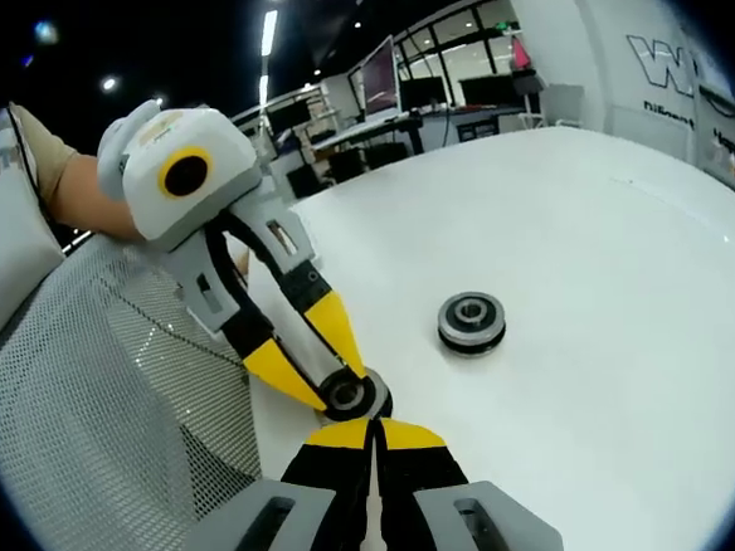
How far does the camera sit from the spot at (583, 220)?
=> Roughly 8.2in.
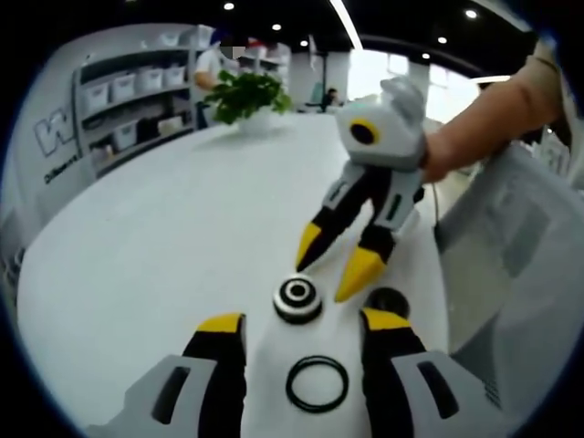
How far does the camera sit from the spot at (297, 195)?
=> Roughly 12.6in.
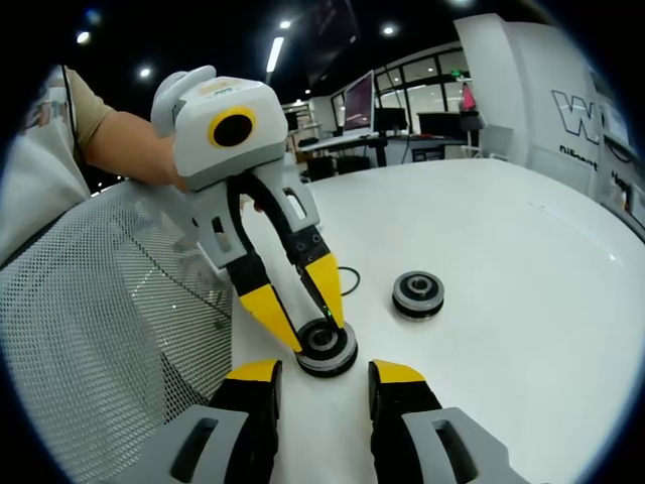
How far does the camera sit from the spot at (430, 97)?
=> Roughly 82.0in.
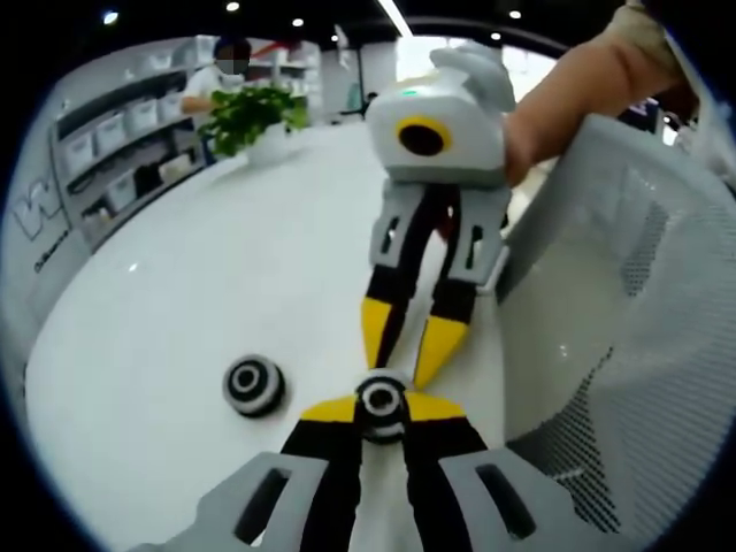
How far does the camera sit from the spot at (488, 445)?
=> Roughly 4.3in.
